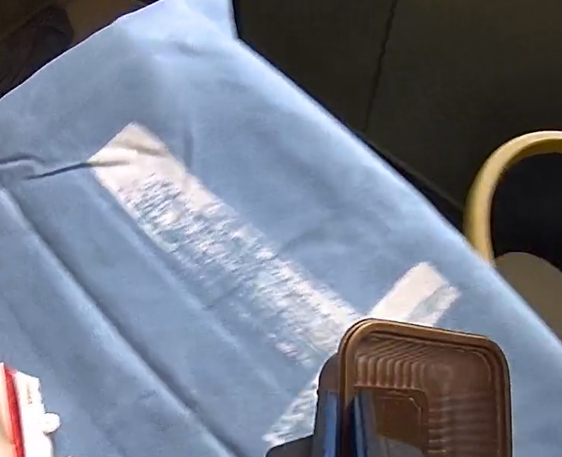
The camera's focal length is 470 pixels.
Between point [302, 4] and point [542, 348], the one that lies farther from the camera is point [302, 4].
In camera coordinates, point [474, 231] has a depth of 0.297 m.
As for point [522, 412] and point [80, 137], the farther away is point [80, 137].
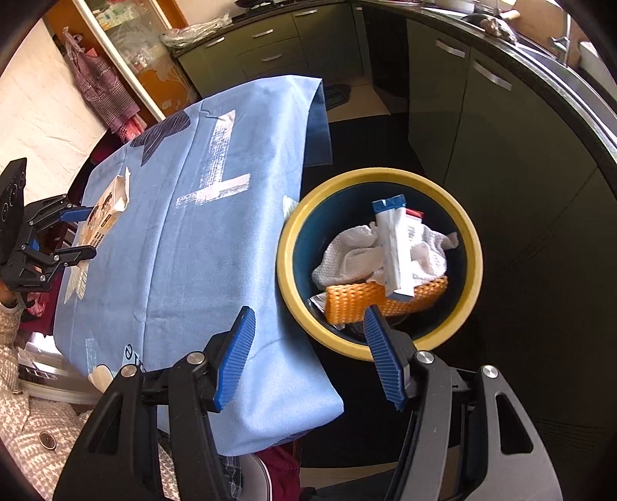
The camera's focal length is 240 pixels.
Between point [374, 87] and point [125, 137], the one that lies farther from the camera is point [374, 87].
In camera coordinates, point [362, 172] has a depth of 0.292 m.
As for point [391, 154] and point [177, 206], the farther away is point [391, 154].
